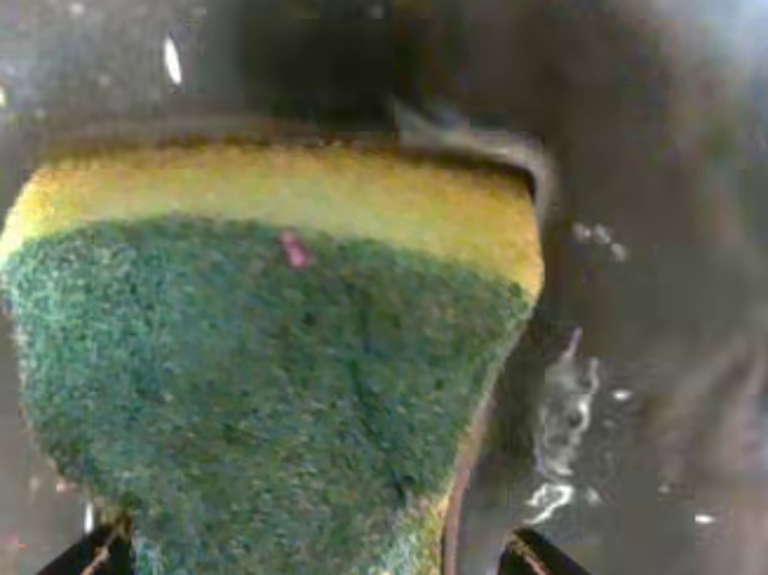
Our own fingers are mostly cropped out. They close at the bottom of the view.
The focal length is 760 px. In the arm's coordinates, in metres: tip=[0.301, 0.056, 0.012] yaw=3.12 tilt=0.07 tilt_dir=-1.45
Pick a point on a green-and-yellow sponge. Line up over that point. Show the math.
Green-and-yellow sponge: at (273, 409)
Going straight down, the gripper lands at: (310, 567)
Error right in the picture ≈ -0.004 m
Error up in the picture ≈ 0.021 m
Picture right, in the arm's axes = (cos(yaw), sin(yaw)) = (cos(3.12), sin(3.12)) = (-1.000, 0.022)
Picture up, in the arm's axes = (-sin(yaw), cos(yaw)) = (-0.022, -1.000)
Move = error right · picture right + error up · picture up = -0.004 · (-1.000, 0.022) + 0.021 · (-0.022, -1.000) = (0.004, -0.021) m
Target = tip + move = (0.301, 0.056) + (0.004, -0.021) = (0.305, 0.035) m
Distance to move = √(0.004² + (-0.021)²) = 0.021 m
Lined up already (within 0.02 m)? 0.021 ≥ 0.02, so no
